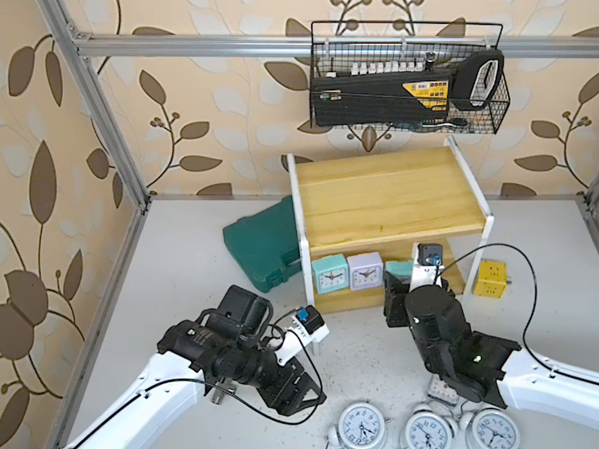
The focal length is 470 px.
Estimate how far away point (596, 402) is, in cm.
50.4
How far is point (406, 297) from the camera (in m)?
0.632
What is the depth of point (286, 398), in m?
0.685
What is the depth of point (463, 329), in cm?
62.3
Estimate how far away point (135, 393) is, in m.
0.498
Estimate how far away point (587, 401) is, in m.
0.506
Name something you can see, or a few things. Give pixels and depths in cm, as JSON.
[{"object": "yellow power socket cube", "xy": [492, 280], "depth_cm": 100.2}]
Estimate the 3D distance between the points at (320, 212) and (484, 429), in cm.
47.3
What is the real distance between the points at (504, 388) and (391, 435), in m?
0.353
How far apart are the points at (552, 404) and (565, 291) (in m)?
0.591
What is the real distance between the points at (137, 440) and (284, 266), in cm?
58.9
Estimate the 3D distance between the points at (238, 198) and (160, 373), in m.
0.801
